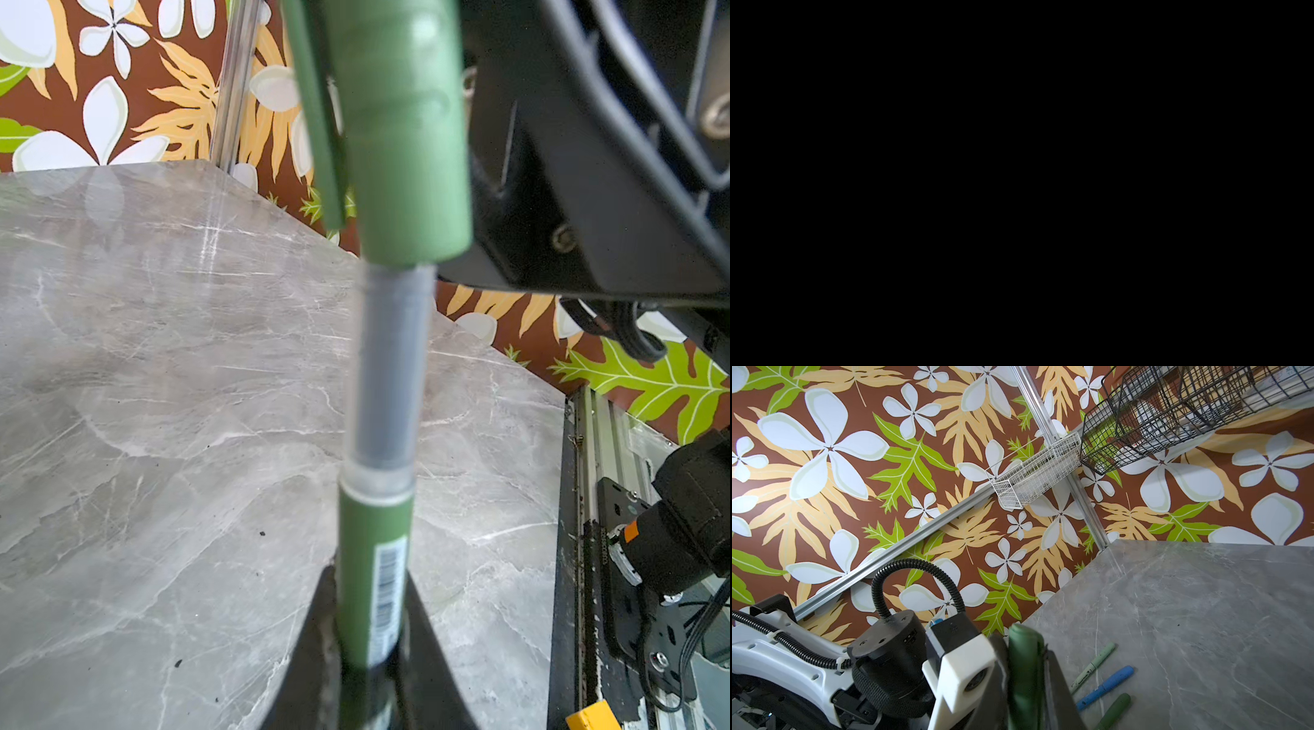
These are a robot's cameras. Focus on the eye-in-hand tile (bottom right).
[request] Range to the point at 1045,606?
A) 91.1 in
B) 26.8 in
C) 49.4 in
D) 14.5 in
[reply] B
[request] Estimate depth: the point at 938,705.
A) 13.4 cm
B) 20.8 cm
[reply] A
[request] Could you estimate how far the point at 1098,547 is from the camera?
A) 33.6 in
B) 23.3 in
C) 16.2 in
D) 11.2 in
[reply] A
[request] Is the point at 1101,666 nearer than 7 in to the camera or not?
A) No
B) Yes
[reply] A
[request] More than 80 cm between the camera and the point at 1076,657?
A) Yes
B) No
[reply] B
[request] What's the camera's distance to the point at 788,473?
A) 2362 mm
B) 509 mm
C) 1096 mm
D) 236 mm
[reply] B
